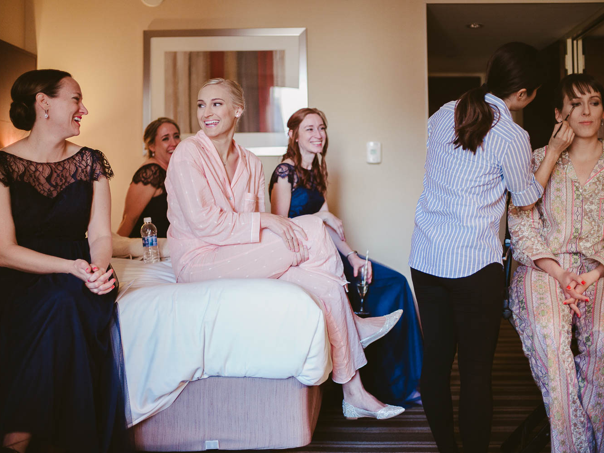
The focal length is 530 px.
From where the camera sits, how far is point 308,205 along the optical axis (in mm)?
2725

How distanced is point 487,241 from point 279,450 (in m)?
1.10

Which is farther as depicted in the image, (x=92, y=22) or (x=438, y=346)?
(x=92, y=22)

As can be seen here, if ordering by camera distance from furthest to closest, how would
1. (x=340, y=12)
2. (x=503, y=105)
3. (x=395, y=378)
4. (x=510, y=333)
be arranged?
(x=510, y=333) → (x=340, y=12) → (x=395, y=378) → (x=503, y=105)

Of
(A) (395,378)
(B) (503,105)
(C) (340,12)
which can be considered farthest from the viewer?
(C) (340,12)

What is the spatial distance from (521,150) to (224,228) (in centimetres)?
104

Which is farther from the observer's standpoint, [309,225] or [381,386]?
[381,386]

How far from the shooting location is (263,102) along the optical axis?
3.52 meters

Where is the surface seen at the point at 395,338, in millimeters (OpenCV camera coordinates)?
(439, 524, 2470)

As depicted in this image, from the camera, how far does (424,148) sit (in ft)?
11.7

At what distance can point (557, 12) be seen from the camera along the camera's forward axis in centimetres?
376

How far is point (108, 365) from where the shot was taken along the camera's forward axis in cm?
166

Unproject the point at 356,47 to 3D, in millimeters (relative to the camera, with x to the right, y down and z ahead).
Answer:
(361, -1199, 3529)

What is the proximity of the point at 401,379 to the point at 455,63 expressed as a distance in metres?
4.04

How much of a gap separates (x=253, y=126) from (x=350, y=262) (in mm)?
1425

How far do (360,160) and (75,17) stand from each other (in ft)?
7.14

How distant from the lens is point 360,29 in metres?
3.53

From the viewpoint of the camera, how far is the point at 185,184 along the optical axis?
196 cm

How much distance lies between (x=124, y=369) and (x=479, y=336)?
111 cm

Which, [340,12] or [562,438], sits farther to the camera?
[340,12]

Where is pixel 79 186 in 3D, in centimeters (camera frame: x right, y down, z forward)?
(-80, -15, 190)

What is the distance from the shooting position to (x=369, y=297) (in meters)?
2.48

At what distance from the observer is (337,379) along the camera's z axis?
2.03 m
